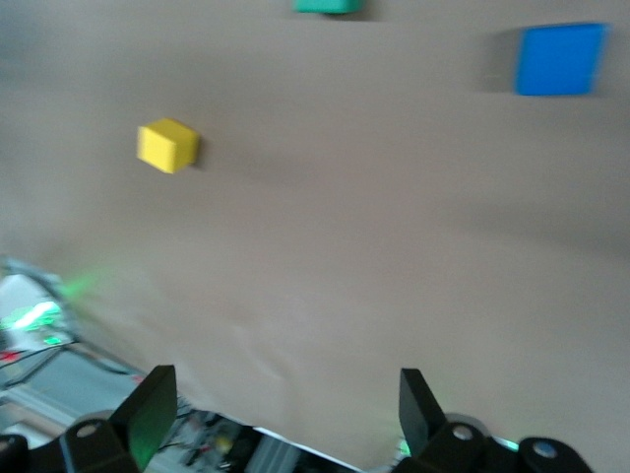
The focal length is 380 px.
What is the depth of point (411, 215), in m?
0.464
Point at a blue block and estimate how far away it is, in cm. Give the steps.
Pixel: (561, 54)
Endpoints: (562, 26), (562, 94)
Apparent size = 94 − 26 = 68 px
Real size ≈ 4.9 cm
Distance = focal length × real size / apparent size = 380 × 4.9 / 68 = 27.4 cm
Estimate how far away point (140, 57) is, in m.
0.492
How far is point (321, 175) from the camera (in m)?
0.482
